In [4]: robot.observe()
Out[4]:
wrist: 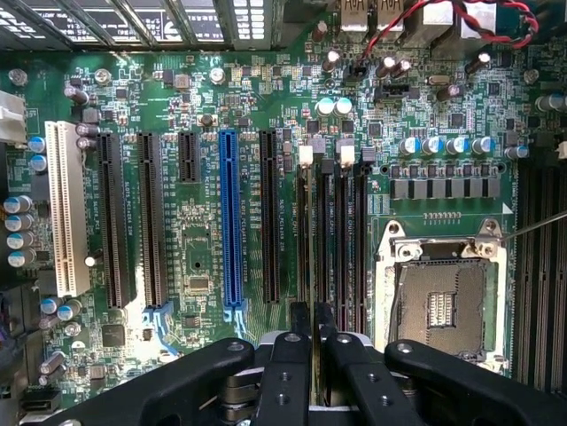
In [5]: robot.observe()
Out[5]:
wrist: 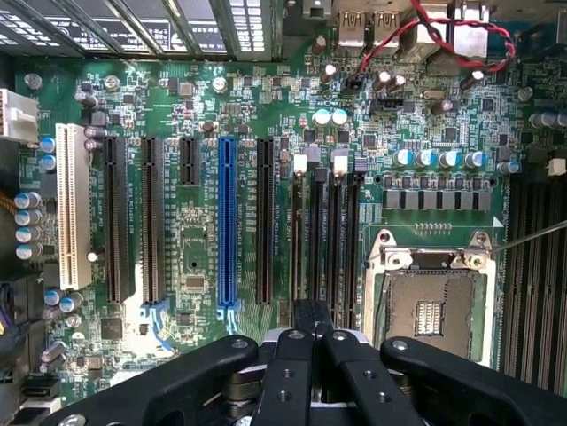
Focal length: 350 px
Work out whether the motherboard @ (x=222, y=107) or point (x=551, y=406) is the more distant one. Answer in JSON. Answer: {"result": "motherboard @ (x=222, y=107)"}
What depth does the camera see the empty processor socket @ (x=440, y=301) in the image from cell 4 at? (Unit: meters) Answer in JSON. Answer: {"result_m": 0.196}
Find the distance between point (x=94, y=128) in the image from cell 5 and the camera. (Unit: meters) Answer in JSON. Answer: {"result_m": 0.180}
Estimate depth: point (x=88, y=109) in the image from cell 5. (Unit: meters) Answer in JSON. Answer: {"result_m": 0.189}
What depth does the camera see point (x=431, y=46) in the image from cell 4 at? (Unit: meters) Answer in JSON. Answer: {"result_m": 0.183}
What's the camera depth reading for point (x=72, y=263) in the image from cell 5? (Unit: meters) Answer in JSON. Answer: {"result_m": 0.180}
